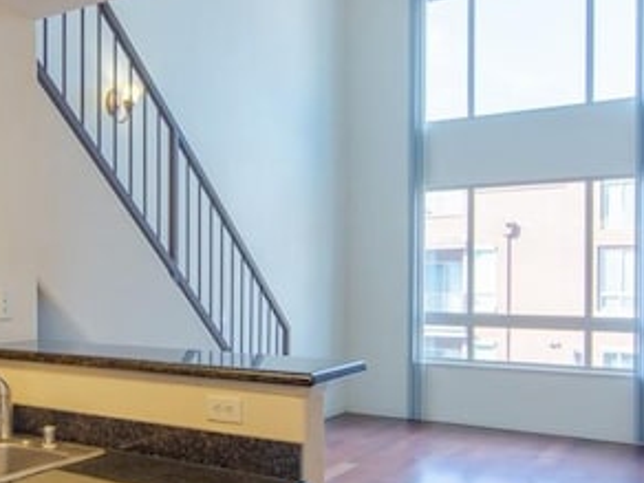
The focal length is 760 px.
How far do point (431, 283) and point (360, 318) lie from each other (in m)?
0.81

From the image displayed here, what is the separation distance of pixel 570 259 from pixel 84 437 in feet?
19.5

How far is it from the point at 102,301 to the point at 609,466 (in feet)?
14.7

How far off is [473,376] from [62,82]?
5.13 metres

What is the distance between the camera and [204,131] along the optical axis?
5973 mm

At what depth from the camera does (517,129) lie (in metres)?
7.66

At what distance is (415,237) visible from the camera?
7.96 metres

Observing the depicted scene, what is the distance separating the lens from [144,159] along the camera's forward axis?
182 inches

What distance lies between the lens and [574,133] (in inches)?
293

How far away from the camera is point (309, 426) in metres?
2.06

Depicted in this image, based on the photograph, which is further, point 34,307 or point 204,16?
point 204,16

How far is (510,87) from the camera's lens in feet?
25.4

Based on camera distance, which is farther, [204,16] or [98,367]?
[204,16]

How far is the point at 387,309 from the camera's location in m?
8.04

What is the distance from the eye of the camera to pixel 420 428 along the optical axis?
744 cm

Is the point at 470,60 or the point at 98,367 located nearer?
the point at 98,367

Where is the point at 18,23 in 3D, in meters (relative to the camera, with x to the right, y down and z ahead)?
(-1.24, -0.90, 2.99)

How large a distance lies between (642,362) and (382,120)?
3350 millimetres

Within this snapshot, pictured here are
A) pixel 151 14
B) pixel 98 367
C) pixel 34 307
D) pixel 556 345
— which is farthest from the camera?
pixel 556 345

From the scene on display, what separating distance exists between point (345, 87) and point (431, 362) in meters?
3.02

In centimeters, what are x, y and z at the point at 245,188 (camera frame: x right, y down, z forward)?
(-67, -45, 650)

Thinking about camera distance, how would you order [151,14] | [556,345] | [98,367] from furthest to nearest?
[556,345]
[151,14]
[98,367]

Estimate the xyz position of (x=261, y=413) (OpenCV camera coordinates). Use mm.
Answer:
(-173, 481, 2090)
